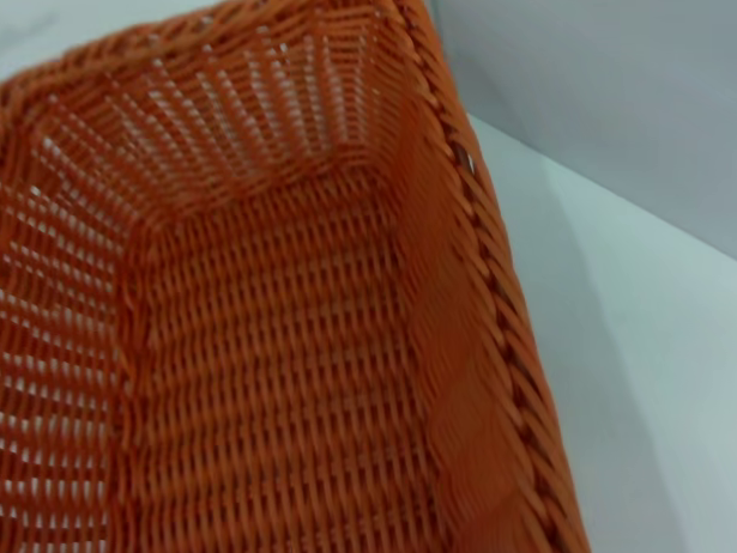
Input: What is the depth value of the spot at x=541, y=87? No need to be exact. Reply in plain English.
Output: From the viewpoint of this photo, the spot at x=541, y=87 is 34 centimeters away.
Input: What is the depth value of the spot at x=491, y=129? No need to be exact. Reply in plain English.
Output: From the viewpoint of this photo, the spot at x=491, y=129 is 40 centimeters away.
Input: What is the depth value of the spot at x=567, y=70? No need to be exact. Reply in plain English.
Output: From the viewpoint of this photo, the spot at x=567, y=70 is 32 centimeters away.
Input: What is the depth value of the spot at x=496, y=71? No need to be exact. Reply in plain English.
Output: From the viewpoint of this photo, the spot at x=496, y=71 is 36 centimeters away.
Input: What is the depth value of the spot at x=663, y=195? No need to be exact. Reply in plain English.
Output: From the viewpoint of this photo, the spot at x=663, y=195 is 34 centimeters away.
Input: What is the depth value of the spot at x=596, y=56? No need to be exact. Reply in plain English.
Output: From the viewpoint of this photo, the spot at x=596, y=56 is 30 centimeters away.
